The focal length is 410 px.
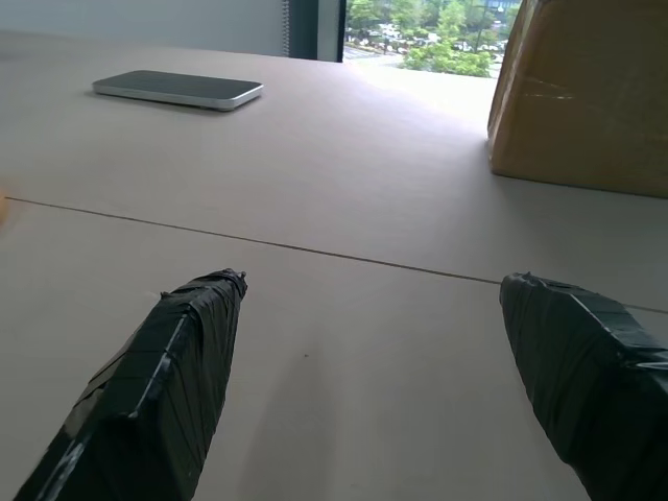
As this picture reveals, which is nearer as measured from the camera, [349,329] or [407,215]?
[349,329]

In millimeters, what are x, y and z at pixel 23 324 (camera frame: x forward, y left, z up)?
(147, 111, -26)

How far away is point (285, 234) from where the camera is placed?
205 millimetres

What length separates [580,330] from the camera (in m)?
0.070

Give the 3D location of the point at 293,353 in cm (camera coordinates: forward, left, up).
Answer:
(14.4, 1.2, -3.6)

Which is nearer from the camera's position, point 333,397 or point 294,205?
point 333,397

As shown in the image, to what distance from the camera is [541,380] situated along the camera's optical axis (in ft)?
0.263

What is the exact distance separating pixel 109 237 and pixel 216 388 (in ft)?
0.481

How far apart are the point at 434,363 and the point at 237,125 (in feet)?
0.857

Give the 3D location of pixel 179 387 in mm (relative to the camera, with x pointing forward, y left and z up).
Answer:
(61, 23, -21)

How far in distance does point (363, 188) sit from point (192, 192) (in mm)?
101

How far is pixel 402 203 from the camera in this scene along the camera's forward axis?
0.792ft

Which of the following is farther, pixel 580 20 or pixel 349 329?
pixel 580 20

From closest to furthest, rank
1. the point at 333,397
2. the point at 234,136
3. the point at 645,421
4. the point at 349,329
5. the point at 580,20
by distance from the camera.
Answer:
the point at 645,421 → the point at 333,397 → the point at 349,329 → the point at 580,20 → the point at 234,136

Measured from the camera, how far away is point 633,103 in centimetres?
23.0

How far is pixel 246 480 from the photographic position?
0.107 meters

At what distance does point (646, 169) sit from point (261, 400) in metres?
0.264

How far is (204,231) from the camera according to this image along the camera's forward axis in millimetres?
203

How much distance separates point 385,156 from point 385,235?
4.15 inches

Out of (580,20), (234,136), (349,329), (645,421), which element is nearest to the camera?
(645,421)

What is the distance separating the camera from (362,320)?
0.159m

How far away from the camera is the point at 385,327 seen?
156 mm

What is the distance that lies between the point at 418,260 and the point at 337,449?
101 mm
